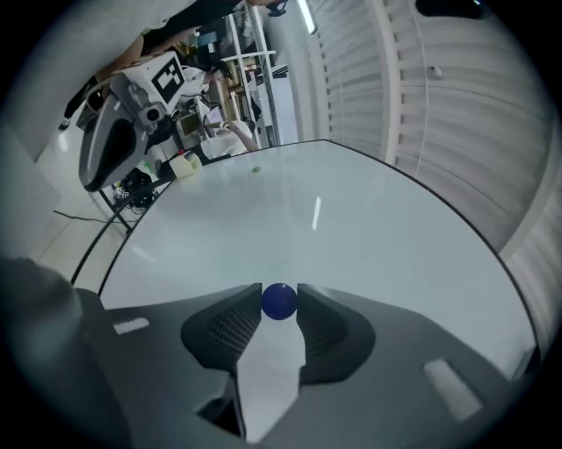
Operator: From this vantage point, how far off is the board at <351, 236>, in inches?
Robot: approx. 8 in
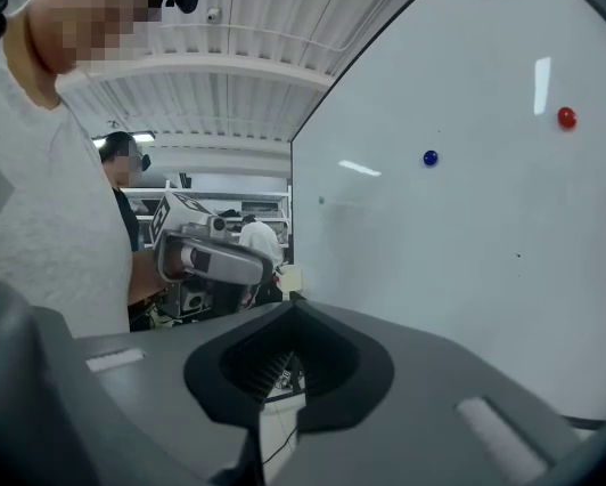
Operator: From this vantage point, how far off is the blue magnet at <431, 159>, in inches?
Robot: approx. 11 in
